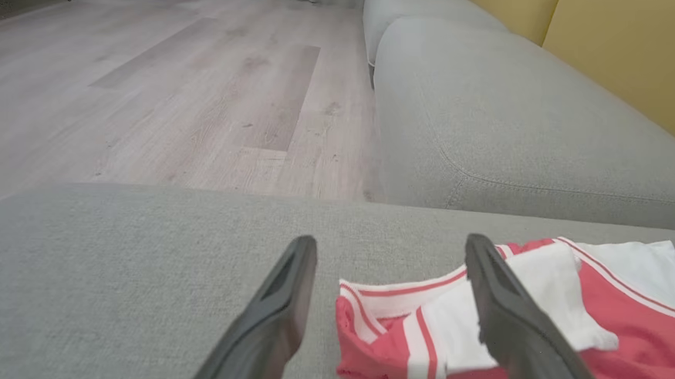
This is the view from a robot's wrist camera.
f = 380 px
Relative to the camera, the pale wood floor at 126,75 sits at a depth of 1547 millimeters.
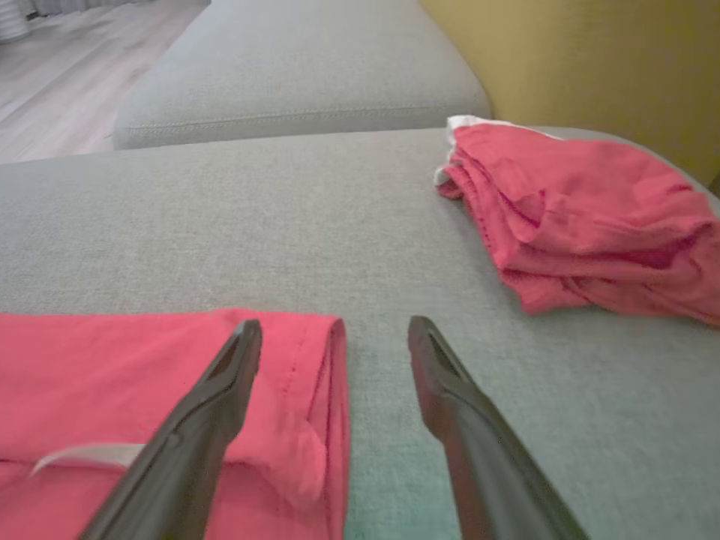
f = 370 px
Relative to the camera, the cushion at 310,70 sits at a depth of 534 millimeters.
